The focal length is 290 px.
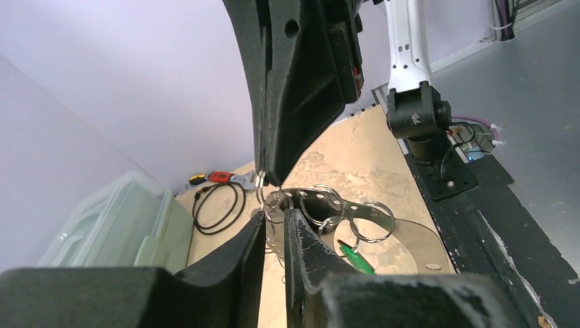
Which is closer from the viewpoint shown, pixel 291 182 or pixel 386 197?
pixel 386 197

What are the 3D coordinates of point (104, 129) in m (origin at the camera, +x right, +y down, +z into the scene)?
(-0.552, -0.108, 0.844)

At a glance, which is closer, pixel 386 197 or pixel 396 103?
pixel 396 103

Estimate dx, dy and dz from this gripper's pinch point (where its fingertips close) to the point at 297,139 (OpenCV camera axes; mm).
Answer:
(9, -40, 19)

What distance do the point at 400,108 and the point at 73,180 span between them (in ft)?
2.563

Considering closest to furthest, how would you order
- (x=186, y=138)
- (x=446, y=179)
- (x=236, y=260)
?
(x=236, y=260)
(x=446, y=179)
(x=186, y=138)

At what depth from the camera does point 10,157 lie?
2.068 feet

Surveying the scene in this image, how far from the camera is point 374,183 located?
565 millimetres

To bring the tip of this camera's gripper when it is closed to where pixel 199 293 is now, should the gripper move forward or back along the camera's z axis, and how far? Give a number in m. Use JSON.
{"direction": "back", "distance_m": 0.105}

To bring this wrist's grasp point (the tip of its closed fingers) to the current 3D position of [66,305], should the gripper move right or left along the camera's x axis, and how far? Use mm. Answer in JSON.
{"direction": "left", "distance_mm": 17}

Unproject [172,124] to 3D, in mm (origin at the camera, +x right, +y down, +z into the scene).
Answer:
(-349, -119, 834)

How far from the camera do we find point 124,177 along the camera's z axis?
679 mm

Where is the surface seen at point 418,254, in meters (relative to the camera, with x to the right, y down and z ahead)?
(0.183, 0.129, 0.429)

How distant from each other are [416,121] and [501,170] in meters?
0.154

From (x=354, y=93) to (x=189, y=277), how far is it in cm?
15.5

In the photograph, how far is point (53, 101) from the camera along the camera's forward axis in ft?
2.504

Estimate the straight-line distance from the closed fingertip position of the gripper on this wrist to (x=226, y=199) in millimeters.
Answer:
661

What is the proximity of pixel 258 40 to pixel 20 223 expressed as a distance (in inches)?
28.71

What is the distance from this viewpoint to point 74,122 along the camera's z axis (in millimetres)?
794

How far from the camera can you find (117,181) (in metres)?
0.683

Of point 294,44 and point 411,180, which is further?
point 411,180

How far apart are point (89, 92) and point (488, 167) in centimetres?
92.0

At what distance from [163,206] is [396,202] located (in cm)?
51.6

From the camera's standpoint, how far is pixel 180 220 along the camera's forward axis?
2.377ft

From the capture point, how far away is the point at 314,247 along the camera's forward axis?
0.097 m

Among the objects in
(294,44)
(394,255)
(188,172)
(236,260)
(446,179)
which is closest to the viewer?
(236,260)

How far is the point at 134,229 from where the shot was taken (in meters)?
0.601
